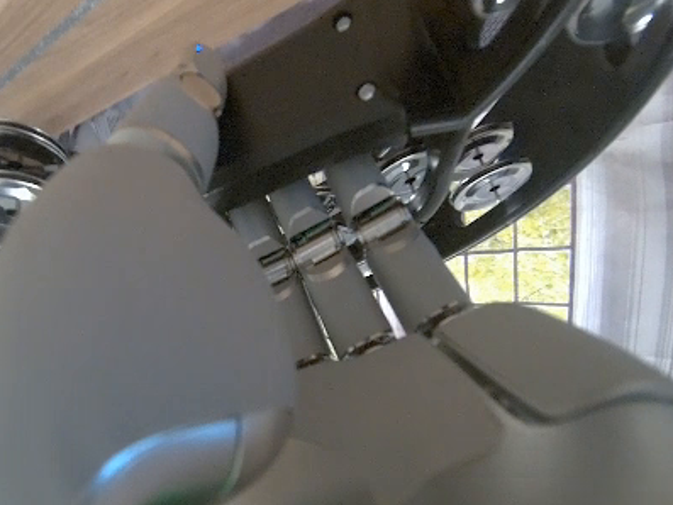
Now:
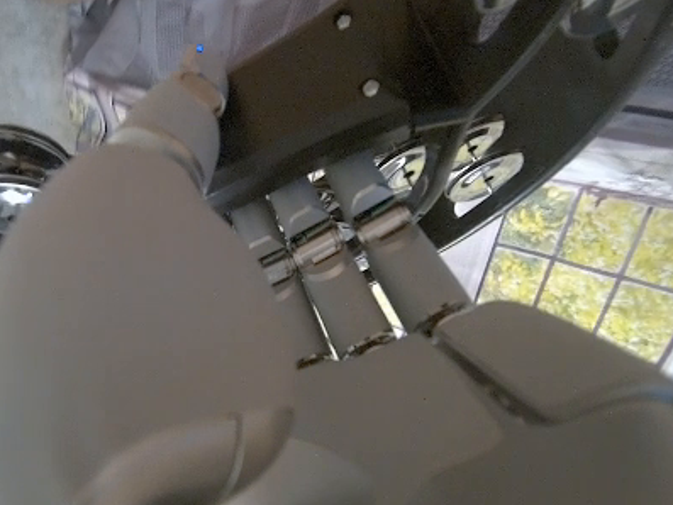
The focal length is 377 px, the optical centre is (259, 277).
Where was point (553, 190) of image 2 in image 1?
hidden
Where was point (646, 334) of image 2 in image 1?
[552, 225]
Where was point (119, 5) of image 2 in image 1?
[79, 134]
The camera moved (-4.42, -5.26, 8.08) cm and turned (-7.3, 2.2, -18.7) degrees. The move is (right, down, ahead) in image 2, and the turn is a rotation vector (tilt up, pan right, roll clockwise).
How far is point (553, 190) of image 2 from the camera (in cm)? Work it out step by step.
Match in image 1: hidden, so can't triangulate
Depth ≈ 37.9 cm
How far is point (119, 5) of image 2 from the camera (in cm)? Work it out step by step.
Match in image 1: (79, 134)
Lens distortion: small, but non-square pixels can throw off triangulation
Depth ≈ 73.1 cm
